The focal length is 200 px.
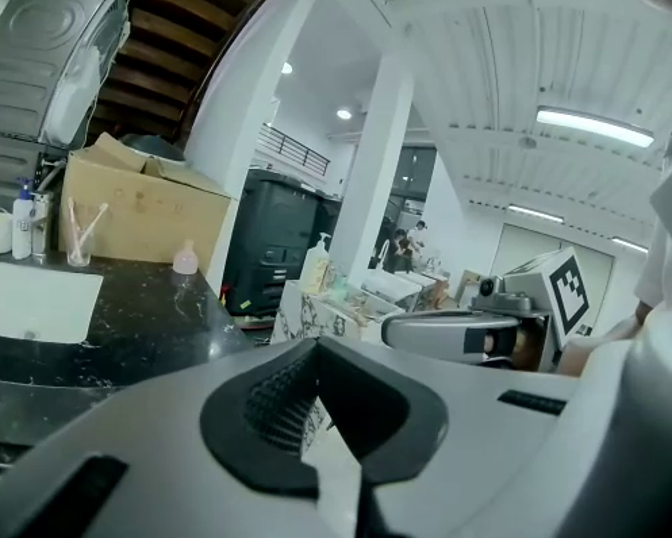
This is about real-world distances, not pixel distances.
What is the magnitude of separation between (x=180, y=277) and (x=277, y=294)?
0.876m

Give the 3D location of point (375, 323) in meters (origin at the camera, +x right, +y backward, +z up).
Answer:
(0.154, -0.801, -0.215)

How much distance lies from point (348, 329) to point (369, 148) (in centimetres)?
123.3

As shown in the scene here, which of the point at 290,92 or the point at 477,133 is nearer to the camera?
the point at 477,133

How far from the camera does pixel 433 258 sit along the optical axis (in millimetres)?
5260

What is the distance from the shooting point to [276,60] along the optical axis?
0.681 m

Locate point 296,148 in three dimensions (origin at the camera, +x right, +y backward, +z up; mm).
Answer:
(-1276, -6104, 4103)

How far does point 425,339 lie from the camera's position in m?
0.147

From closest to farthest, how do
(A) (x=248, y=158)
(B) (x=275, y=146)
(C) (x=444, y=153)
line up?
(A) (x=248, y=158) → (C) (x=444, y=153) → (B) (x=275, y=146)

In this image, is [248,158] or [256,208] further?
[256,208]

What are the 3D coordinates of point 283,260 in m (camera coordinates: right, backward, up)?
(-0.346, -1.314, 0.055)

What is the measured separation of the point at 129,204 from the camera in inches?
15.50

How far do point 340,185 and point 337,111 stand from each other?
8.664ft

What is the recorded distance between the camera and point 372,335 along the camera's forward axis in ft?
2.664

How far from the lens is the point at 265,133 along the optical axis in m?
5.197

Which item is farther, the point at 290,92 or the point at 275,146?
the point at 275,146

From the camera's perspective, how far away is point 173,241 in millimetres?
544

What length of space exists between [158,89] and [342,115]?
5845 millimetres

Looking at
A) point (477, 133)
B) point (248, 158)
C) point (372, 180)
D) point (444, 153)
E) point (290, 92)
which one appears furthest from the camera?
point (290, 92)

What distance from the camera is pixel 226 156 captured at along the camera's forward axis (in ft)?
2.655

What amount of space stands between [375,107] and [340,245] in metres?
1.100

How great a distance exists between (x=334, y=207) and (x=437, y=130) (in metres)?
1.985

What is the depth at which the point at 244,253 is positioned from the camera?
3.733 feet
